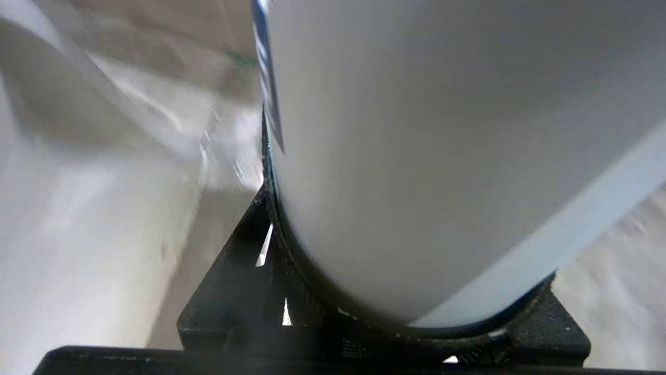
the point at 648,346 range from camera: 39.5 centimeters.
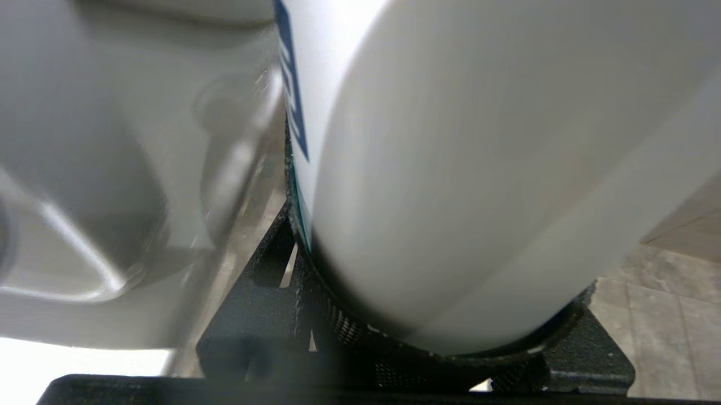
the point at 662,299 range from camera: 52.1 centimeters.
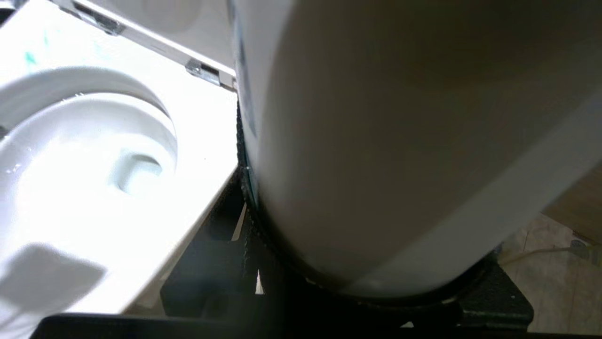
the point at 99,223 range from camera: 52.0 centimeters.
